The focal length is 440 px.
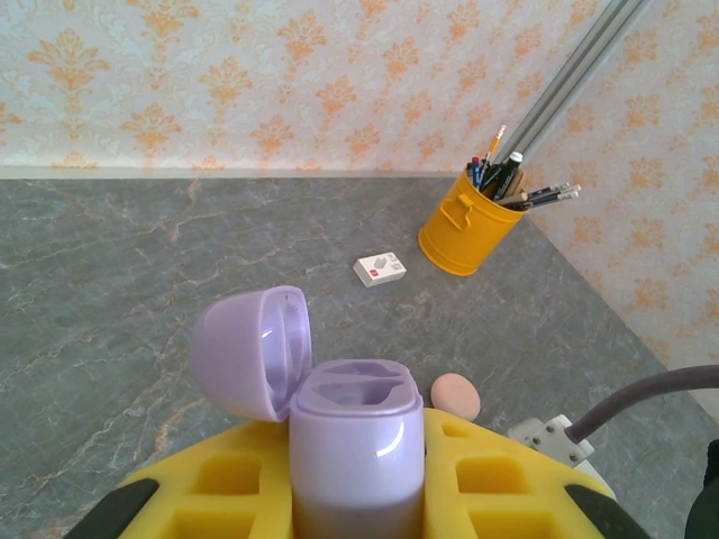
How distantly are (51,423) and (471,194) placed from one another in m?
0.435

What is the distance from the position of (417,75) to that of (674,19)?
14.89 inches

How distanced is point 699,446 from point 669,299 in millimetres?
222

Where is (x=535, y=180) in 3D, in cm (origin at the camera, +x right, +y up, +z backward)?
(33.5, 16.7, -81.5)

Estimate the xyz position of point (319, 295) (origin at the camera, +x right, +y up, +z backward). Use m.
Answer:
(-0.035, -0.026, -0.454)

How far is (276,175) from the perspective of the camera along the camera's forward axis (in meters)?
0.568

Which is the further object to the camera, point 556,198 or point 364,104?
point 364,104

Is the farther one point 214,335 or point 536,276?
point 536,276

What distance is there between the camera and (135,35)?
1.294ft

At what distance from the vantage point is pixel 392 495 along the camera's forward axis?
0.061 meters

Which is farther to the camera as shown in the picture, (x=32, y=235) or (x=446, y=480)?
(x=32, y=235)

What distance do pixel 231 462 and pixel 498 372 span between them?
0.455m

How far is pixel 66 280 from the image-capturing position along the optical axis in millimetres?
356

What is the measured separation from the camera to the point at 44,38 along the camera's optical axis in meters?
0.365

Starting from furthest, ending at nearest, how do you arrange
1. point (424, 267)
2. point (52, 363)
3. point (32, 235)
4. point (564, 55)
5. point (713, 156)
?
point (564, 55) > point (713, 156) > point (424, 267) > point (32, 235) > point (52, 363)

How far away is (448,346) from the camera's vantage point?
48.1 cm

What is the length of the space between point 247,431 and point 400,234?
1.692ft

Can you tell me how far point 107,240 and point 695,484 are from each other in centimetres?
66.7

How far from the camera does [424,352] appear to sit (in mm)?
461

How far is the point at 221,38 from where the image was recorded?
1.422ft

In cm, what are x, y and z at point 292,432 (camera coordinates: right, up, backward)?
(-0.9, -2.4, -6.4)

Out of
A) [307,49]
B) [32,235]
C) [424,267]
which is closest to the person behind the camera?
[32,235]

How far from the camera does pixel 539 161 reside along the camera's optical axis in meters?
0.804
